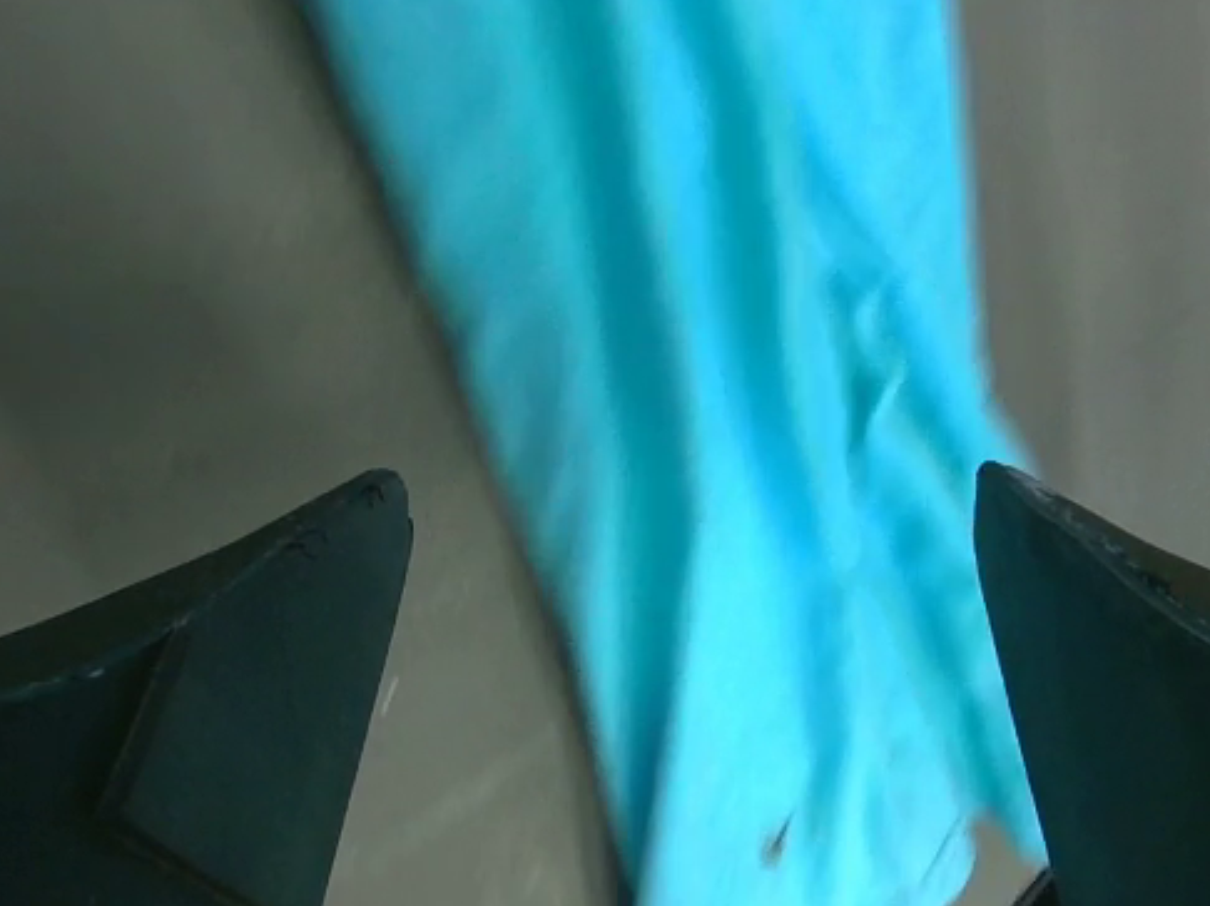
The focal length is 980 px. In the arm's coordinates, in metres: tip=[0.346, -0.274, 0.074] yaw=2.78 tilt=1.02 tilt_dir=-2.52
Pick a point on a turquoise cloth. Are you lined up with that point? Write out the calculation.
Turquoise cloth: pixel (631, 3)
Where the gripper would land if lowered straight down: (514, 449)
Gap right in the picture ≈ 0.022 m
Gap up in the picture ≈ 0.085 m
Picture right, in the arm's axes = (cos(yaw), sin(yaw)) = (cos(2.78), sin(2.78)) = (-0.935, 0.354)
Picture up, in the arm's axes = (-sin(yaw), cos(yaw)) = (-0.354, -0.935)
Move = gap right × picture right + gap up × picture up = 0.022 × (-0.935, 0.354) + 0.085 × (-0.354, -0.935) = (-0.051, -0.072) m
Target = tip + move = (0.346, -0.274) + (-0.051, -0.072) = (0.295, -0.346) m
Length of the move = √((-0.051)² + (-0.072)²) = 0.088 m
Lined up (within 0.02 m)? 0.088 ≥ 0.02, so no
